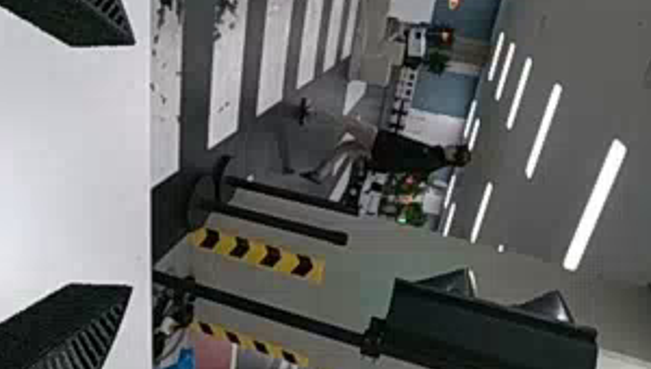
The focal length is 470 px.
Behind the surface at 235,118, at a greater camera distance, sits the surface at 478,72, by 35.3 ft.
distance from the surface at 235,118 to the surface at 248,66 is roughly 1.1 ft
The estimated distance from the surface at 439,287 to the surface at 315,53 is 10.3 ft.
